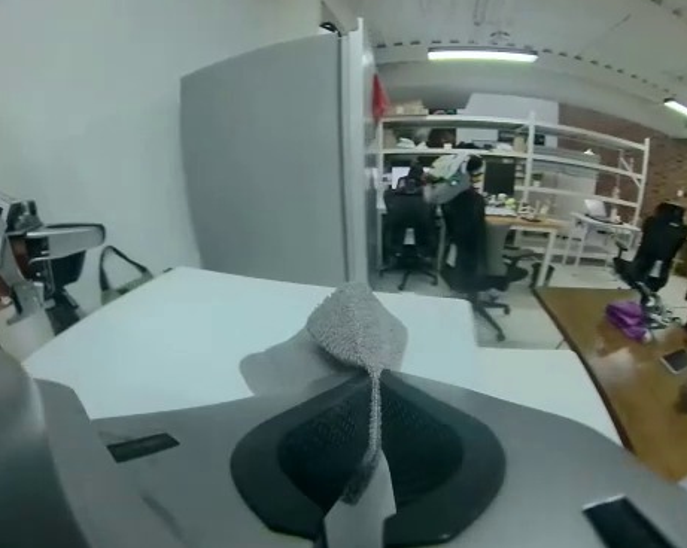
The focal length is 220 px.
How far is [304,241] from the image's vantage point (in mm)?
623

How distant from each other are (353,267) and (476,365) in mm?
477

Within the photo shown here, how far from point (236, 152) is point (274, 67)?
0.248m

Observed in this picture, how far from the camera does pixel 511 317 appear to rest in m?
1.630

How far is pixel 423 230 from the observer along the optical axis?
2.003 m

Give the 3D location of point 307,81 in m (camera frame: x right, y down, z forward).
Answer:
(-0.102, -0.462, 0.438)

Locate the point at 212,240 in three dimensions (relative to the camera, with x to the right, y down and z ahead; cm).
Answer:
(-43.5, -10.4, 70.1)

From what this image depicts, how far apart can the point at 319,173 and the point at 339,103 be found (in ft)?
0.578

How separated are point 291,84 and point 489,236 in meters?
1.301

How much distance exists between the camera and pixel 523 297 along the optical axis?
6.084 ft

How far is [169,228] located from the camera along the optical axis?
28.51 inches

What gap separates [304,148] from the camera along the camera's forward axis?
0.513 meters

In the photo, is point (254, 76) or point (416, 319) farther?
point (254, 76)

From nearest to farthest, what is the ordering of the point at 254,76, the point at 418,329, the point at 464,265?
the point at 418,329 < the point at 254,76 < the point at 464,265

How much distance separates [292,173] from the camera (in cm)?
54.8

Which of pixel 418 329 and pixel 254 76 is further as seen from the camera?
pixel 254 76

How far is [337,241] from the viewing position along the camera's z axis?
59.8 centimetres

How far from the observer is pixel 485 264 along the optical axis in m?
1.281

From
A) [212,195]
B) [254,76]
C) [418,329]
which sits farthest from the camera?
[212,195]

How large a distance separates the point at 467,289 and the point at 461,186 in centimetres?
72.5

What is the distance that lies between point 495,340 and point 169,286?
74.78 inches

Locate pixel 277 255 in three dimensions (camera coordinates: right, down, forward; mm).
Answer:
(-195, -54, 663)

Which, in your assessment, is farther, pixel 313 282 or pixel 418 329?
pixel 313 282
